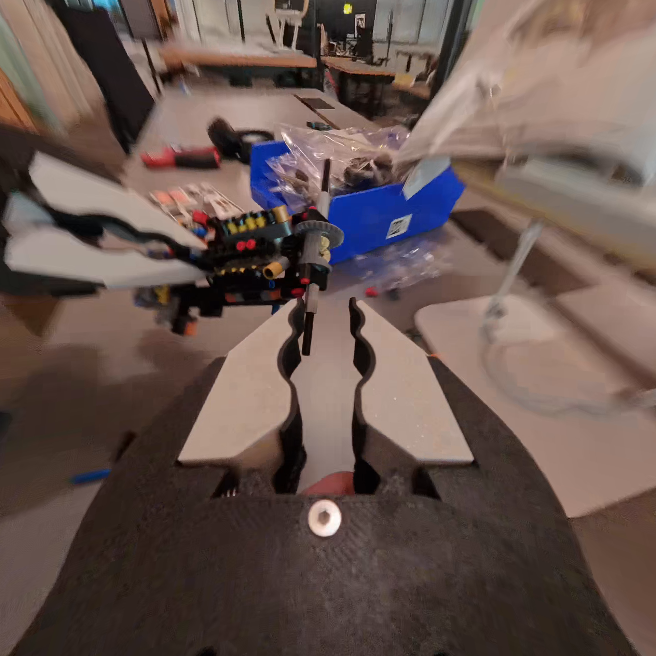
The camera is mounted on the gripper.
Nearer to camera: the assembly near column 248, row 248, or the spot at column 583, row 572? The spot at column 583, row 572
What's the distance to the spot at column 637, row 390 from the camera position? 0.286 meters
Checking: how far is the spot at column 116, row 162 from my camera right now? 2.547 meters
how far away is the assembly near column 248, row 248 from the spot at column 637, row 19 0.239 meters
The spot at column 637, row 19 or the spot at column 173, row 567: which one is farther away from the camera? The spot at column 637, row 19
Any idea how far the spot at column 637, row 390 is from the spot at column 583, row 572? 0.367 meters
